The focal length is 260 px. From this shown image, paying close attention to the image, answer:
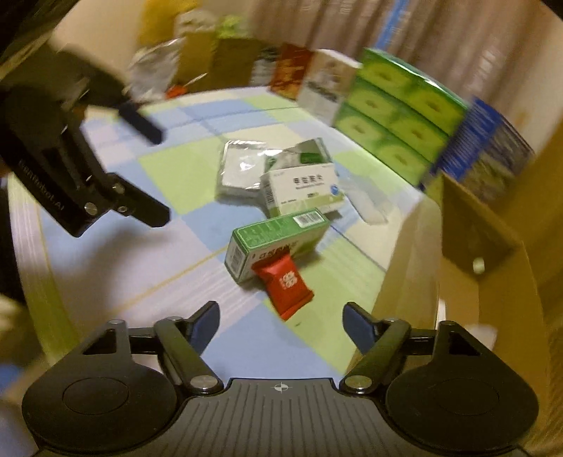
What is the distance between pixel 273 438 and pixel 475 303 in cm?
48.4

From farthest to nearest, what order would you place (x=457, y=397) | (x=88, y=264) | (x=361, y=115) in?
(x=361, y=115)
(x=88, y=264)
(x=457, y=397)

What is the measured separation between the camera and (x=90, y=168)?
4.14 inches

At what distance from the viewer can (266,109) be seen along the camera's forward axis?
1.942ft

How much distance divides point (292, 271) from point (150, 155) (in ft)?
0.939

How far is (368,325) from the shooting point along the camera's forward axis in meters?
0.099

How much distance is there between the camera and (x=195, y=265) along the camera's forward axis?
0.266 metres

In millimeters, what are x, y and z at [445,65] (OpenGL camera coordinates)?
(876, 944, -953)

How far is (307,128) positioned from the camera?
23.01 inches

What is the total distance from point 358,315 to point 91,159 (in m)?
0.152

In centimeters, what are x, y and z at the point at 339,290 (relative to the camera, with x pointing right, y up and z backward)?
(7.1, -5.6, -30.7)

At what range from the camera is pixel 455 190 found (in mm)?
350

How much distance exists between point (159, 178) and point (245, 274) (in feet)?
0.645

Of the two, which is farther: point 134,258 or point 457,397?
point 134,258

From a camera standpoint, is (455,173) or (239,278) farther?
(455,173)

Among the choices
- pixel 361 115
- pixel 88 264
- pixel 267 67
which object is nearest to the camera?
pixel 88 264

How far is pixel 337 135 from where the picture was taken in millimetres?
609

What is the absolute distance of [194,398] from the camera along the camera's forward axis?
0.165ft

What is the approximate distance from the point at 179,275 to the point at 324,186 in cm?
22.9

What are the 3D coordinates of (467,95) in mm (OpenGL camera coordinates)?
(967, 767, -945)

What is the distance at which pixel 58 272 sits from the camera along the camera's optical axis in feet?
0.658

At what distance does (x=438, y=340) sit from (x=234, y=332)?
0.638ft

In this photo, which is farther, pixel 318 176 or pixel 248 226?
pixel 318 176
